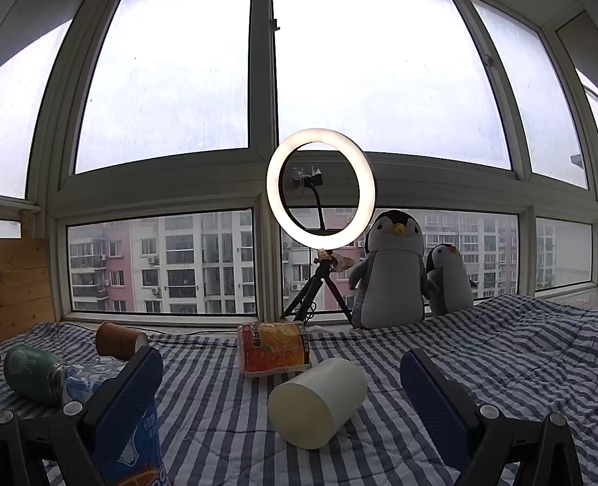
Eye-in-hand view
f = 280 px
The distance between the lens and pixel (315, 402) is 21.9 cm.
Pixel (51, 297) is at a depth of 61.6 cm.
Pixel (389, 392) sits 32.2 cm from the camera.
Pixel (136, 325) appears at a camera distance of 66.6 cm.
Relative to the camera, pixel (364, 285) sits at a depth of 66.8 cm.
Pixel (127, 68) lies at roughly 69.1 cm from the camera.
